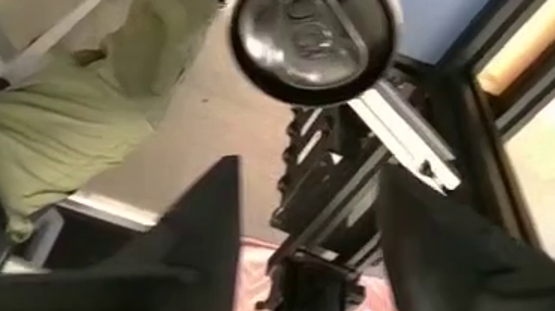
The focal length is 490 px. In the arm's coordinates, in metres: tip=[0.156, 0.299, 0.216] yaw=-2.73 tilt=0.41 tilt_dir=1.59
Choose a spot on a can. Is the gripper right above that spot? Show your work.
Can: pixel (311, 0)
Where the gripper would land: (333, 38)
Offset right in the image ≈ -0.008 m
Offset up in the image ≈ 0.011 m
Image right, in the arm's axes = (cos(yaw), sin(yaw)) = (cos(-2.73), sin(-2.73)) = (-0.916, -0.400)
Image up, in the arm's axes = (-sin(yaw), cos(yaw)) = (0.400, -0.916)
Move = offset right × image right + offset up × image up = -0.008 × (-0.916, -0.400) + 0.011 × (0.400, -0.916) = (0.012, -0.007) m
Target = tip + move = (0.156, 0.299) + (0.012, -0.007) = (0.168, 0.292) m
Length of the move = √(0.012² + (-0.007)²) = 0.014 m
Lined up (within 0.02 m)? 0.014 < 0.02, so yes
